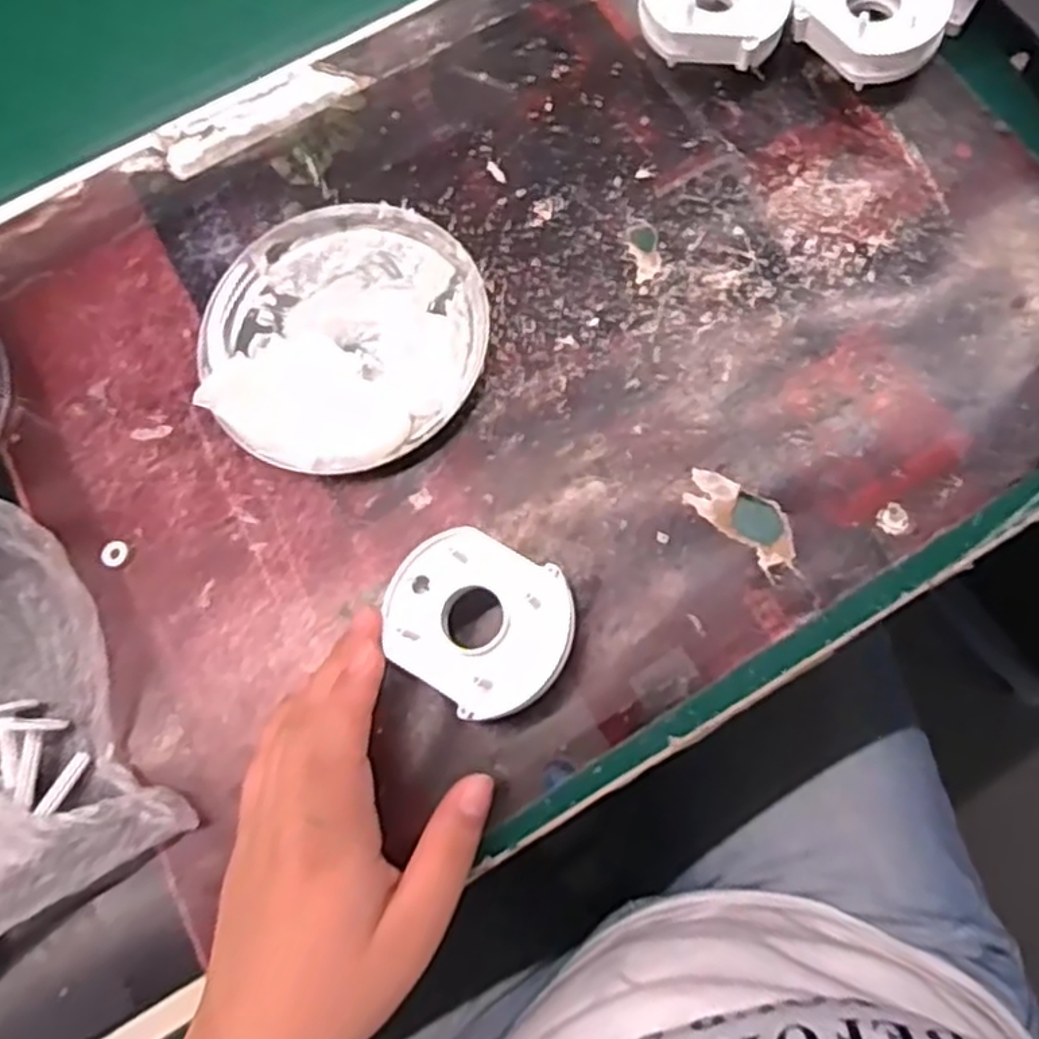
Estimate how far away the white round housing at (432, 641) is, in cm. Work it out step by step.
Opposite edges: (475, 527), (475, 722)
True size ≈ 7.6 cm
Size in the image = 722 − 527 = 195 px
Focal length ≈ 840 px
Distance from the camera = focal length × true size ÷ size in the image = 840 × 7.6 ÷ 195 = 32.7 cm
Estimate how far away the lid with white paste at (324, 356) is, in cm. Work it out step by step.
Opposite edges: (197, 339), (489, 339)
True size ≈ 13.3 cm
Size in the image = 489 − 197 = 292 px
Distance from the camera = focal length × true size ÷ size in the image = 840 × 13.3 ÷ 292 = 38.3 cm
